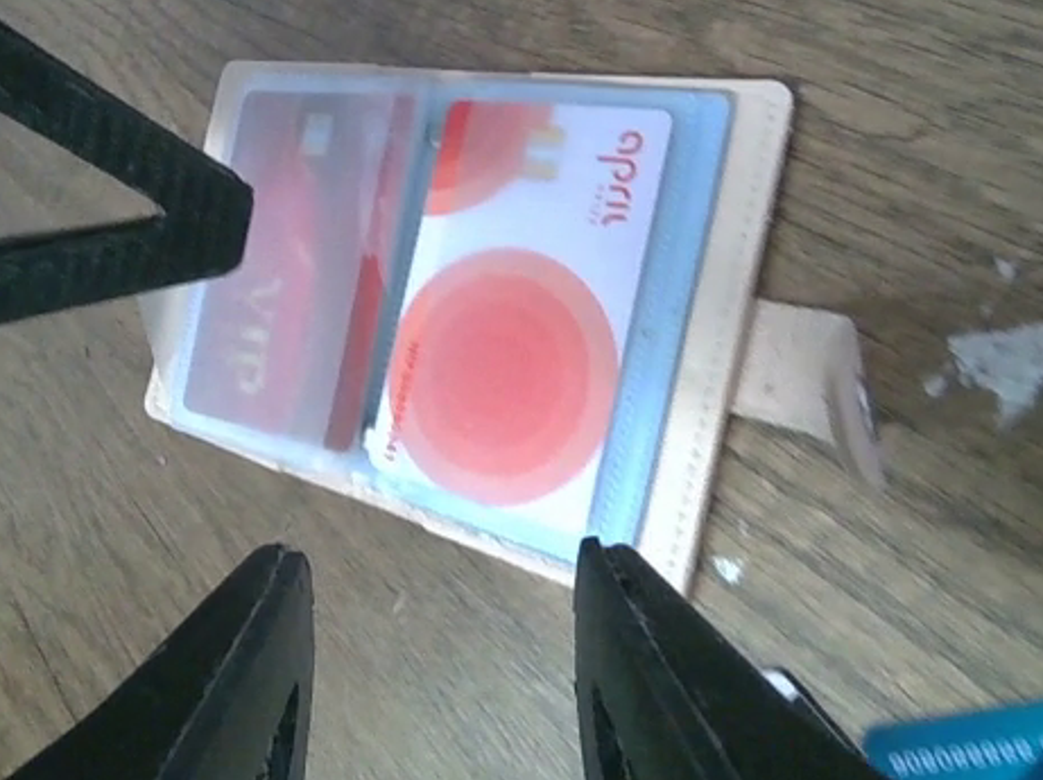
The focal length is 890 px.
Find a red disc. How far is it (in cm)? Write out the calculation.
Pixel: (505, 358)
Edge pixels: (481, 500), (527, 251)
Apparent span = sqrt((527 - 481)**2 + (500 - 251)**2) = 253 px
True span ~ 5.3 cm
Depth = focal length * true span / apparent span = 890 * 5.3 / 253 = 18.6 cm
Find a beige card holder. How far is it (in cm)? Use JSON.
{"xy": [765, 362], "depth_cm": 16.2}
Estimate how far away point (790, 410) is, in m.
0.158
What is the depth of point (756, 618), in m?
0.156
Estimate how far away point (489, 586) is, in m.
0.187
